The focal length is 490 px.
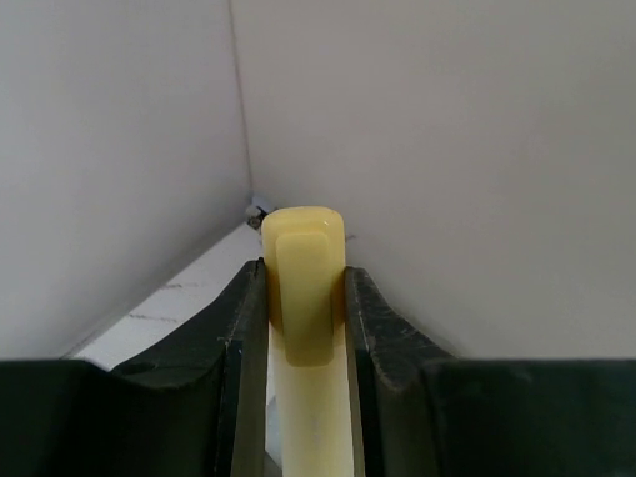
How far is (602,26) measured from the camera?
0.638ft

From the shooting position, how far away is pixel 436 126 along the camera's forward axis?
287 mm

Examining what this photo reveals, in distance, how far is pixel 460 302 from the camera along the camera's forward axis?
1.226ft

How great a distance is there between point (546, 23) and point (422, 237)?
17.9cm

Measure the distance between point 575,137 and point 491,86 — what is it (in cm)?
4.9

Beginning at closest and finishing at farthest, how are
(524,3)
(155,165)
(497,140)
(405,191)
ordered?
(524,3)
(497,140)
(405,191)
(155,165)

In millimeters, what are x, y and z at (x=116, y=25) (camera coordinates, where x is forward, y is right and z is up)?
(290, -120, 128)

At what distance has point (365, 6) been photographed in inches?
10.63

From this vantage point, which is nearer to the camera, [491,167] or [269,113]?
[491,167]

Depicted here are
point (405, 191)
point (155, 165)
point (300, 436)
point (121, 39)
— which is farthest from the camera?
point (155, 165)

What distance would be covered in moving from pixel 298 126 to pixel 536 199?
191mm

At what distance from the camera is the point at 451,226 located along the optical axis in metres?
0.33

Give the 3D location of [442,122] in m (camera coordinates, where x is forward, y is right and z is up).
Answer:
(0.282, 0.073, 0.068)

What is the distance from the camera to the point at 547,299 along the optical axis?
0.31 m

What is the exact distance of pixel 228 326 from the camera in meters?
0.10

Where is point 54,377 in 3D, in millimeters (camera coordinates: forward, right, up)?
(38, -20, -10)

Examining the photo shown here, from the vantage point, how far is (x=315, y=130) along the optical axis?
370mm

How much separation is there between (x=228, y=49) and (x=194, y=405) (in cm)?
35.4

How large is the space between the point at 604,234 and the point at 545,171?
45mm

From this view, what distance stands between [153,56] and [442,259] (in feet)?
0.81

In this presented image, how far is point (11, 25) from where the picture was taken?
247 mm

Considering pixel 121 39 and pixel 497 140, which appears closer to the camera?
pixel 497 140

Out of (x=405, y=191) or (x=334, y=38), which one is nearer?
(x=334, y=38)
